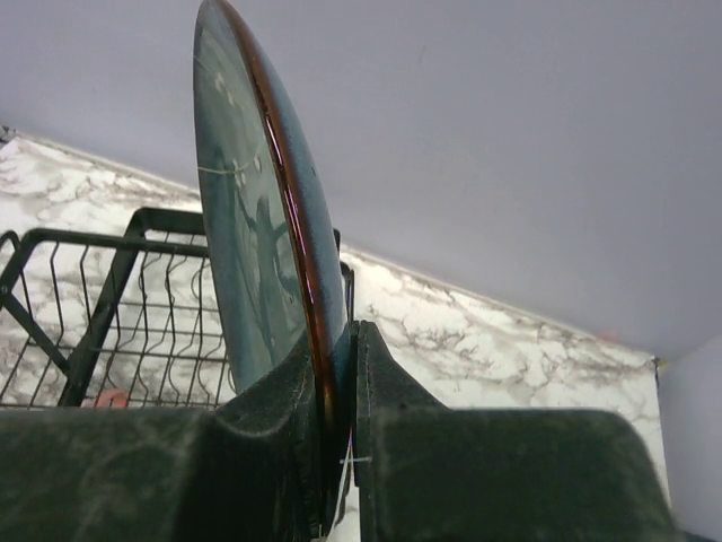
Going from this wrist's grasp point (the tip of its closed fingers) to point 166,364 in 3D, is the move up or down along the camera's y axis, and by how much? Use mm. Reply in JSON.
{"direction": "down", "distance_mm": 95}

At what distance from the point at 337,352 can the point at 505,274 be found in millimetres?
614

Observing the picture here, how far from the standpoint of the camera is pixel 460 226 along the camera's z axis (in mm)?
631

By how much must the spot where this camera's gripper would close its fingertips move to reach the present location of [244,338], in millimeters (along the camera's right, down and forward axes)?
(-64, 17, 107)

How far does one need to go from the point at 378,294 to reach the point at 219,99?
0.50m

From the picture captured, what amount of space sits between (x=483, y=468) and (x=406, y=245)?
667 millimetres

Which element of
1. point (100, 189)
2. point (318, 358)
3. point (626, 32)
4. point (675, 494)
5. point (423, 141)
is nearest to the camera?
point (318, 358)

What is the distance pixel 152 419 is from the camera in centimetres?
3.4

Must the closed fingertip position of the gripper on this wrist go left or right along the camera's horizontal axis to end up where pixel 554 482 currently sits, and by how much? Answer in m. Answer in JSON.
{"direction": "right", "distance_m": 0.019}

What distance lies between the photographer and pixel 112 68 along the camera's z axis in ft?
1.93

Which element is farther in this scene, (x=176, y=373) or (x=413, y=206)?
(x=413, y=206)

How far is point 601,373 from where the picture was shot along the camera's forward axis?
0.68 metres

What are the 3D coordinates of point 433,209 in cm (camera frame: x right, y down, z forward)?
(9.7, -9.1, 62.1)

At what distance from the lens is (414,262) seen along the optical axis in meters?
0.72

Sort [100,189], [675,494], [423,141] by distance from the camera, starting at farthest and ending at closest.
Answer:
[100,189] → [675,494] → [423,141]

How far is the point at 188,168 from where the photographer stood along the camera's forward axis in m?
0.70

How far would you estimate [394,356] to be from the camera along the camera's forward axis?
62.8cm

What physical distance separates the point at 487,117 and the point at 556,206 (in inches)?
5.96

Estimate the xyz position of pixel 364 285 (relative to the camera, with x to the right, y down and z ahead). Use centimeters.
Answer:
(0.1, 1.7, 68.7)

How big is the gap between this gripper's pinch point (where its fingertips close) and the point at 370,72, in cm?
42.3

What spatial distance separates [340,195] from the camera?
0.65 m

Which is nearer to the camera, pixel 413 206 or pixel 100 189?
pixel 413 206

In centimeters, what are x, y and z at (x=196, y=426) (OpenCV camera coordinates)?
(-1.4, 1.3, 3.6)

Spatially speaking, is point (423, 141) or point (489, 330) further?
point (489, 330)

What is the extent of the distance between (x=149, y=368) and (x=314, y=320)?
0.53 meters

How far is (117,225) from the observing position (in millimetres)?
664

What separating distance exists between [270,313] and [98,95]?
1.982ft
